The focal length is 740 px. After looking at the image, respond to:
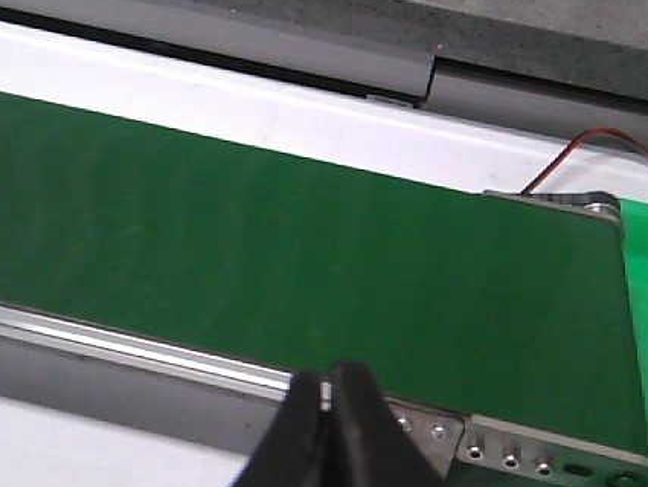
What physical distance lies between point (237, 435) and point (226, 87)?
0.306 m

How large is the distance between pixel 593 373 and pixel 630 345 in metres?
0.027

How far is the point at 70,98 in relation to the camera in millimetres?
544

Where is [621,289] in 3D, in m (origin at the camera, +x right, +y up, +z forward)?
(0.145, -0.022, 0.365)

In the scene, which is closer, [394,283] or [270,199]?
[394,283]

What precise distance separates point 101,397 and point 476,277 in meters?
0.187

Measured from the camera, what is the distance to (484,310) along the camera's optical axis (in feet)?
1.141

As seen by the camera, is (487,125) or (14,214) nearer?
(14,214)

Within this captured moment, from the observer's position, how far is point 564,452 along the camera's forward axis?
300 millimetres

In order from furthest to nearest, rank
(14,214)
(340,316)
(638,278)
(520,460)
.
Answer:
(638,278), (14,214), (340,316), (520,460)

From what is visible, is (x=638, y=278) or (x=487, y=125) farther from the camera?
(x=487, y=125)

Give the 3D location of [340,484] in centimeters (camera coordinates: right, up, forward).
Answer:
(0.2, -2.9, 9.1)

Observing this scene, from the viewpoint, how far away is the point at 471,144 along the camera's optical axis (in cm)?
54.9

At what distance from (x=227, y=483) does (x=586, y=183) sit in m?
0.326

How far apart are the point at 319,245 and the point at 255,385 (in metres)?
0.083

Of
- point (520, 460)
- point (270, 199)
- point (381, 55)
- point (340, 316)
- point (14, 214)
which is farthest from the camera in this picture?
point (381, 55)

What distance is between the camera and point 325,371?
31.5 centimetres

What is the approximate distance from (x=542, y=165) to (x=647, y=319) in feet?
0.475

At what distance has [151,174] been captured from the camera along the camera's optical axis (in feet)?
1.287

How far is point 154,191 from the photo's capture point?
0.383m

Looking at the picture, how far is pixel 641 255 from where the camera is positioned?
471 millimetres

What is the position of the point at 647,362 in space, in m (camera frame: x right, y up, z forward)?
(0.179, -0.066, 0.415)

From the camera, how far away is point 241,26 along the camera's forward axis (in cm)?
56.1
